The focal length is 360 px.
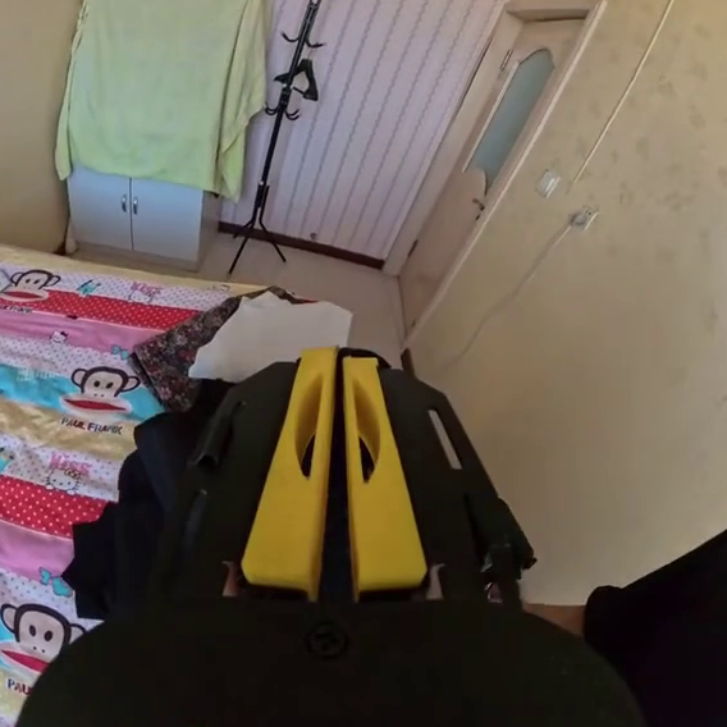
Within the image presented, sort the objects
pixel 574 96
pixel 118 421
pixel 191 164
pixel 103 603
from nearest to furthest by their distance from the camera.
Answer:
pixel 103 603 < pixel 118 421 < pixel 574 96 < pixel 191 164

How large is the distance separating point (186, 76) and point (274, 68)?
500 mm

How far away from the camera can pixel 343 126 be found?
1916 millimetres

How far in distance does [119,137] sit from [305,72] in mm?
1072

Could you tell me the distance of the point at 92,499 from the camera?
628 mm

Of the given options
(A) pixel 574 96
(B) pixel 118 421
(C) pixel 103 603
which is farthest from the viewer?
(A) pixel 574 96

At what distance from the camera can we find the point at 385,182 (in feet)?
7.29

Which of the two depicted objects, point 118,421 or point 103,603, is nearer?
point 103,603

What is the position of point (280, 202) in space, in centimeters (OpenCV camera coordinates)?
(-53.9, -106.5, 221.4)

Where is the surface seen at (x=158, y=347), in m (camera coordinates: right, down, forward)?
(-0.573, -0.044, 0.908)

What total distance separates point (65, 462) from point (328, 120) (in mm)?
2154

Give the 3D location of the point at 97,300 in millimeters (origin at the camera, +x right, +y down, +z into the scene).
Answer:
(-876, -210, 983)

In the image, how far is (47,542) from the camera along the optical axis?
52.9 cm

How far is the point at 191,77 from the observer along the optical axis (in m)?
1.33

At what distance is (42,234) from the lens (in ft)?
4.81

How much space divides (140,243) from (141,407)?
1584 mm

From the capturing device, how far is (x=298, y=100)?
1.74 meters

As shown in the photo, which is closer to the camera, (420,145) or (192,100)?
(192,100)

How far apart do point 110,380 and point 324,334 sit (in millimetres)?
609

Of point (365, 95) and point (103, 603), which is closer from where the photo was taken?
point (103, 603)

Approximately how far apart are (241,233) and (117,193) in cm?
87.9

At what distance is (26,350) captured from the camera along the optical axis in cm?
79.2

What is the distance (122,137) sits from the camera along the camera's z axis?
4.686 feet
